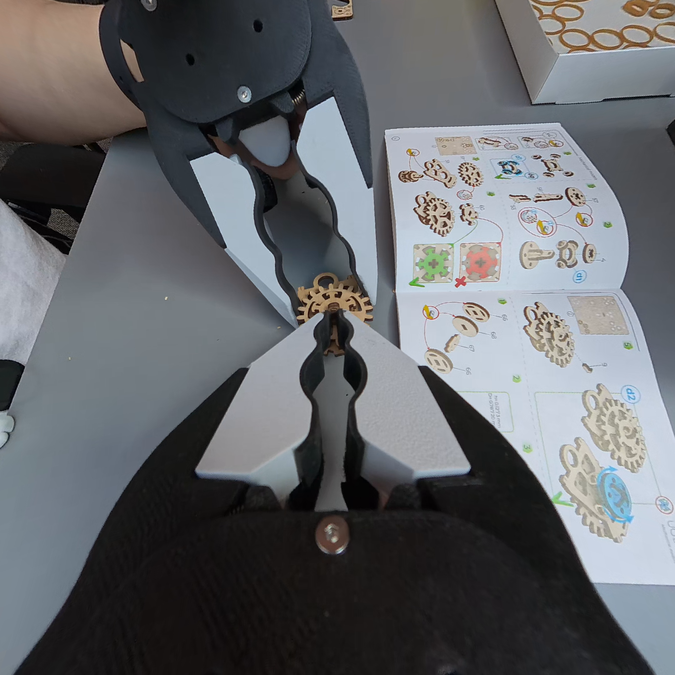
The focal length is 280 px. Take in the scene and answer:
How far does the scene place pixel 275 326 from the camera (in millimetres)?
185

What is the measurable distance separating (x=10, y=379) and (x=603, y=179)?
40.5 centimetres

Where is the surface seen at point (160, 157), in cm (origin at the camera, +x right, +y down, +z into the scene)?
(-8.2, -8.4, 13.1)

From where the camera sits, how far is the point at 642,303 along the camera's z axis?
0.177m

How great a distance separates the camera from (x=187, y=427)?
0.246 ft

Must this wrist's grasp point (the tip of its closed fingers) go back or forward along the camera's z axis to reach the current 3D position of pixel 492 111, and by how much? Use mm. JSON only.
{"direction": "forward", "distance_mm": 86}

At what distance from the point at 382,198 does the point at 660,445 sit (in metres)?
0.223

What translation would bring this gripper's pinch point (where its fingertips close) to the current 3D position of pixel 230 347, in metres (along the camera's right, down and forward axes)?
(-0.067, 0.019, 0.029)

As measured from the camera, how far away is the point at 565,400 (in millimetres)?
159

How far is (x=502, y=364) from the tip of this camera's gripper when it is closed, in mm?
104

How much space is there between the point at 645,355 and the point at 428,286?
12.9 cm

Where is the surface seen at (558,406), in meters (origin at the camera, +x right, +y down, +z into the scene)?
(0.124, 0.039, 0.159)

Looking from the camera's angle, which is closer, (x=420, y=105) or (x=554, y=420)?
(x=554, y=420)

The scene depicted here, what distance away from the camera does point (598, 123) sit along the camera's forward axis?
228 millimetres

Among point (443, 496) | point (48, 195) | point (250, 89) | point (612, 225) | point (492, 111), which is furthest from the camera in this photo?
point (48, 195)

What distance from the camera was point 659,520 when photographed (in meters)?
0.140

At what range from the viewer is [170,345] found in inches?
7.25

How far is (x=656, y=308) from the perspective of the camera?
175 millimetres

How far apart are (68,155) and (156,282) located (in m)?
0.362

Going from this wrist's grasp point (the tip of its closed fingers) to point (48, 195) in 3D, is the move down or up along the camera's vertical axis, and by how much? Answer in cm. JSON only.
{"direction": "up", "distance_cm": 17.3}

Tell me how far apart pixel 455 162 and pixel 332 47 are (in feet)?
0.426

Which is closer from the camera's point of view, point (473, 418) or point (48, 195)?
point (473, 418)

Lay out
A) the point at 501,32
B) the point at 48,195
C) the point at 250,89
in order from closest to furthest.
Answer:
1. the point at 250,89
2. the point at 501,32
3. the point at 48,195

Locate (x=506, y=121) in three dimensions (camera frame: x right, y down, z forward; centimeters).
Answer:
(14.0, -17.9, 23.5)

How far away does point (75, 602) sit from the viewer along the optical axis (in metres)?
0.046

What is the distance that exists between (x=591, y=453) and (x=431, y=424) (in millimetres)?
139

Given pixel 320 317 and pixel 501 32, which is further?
pixel 501 32
